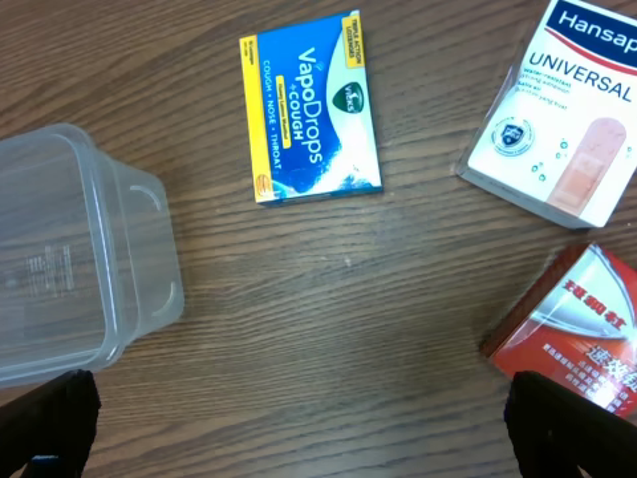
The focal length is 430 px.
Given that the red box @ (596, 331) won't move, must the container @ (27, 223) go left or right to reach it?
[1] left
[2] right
2
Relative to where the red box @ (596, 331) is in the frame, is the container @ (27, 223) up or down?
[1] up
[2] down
1
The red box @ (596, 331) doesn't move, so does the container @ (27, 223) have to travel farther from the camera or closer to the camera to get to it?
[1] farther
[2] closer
2
